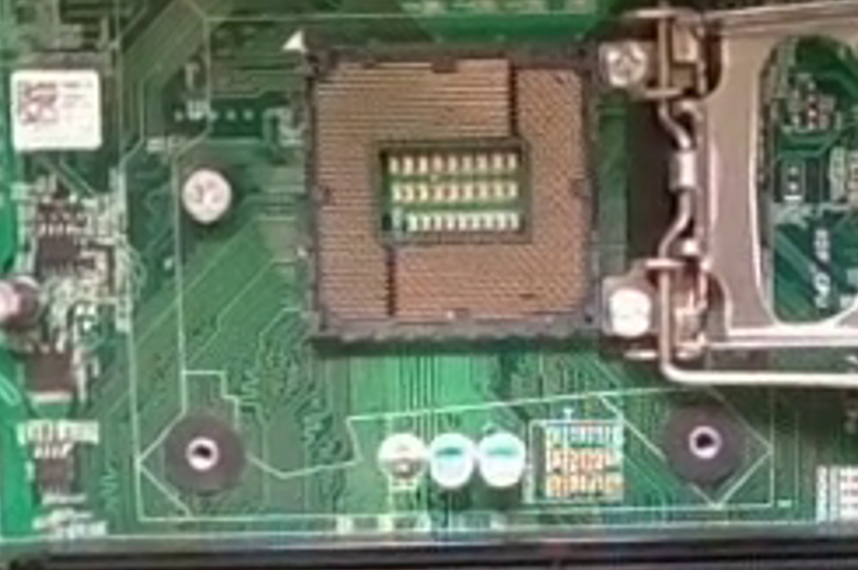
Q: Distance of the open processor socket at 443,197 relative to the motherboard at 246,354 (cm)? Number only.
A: 3.7
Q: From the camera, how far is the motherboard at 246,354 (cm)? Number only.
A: 20.6
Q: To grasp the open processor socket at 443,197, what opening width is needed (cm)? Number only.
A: 4.0
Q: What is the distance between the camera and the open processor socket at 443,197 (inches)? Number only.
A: 8.0
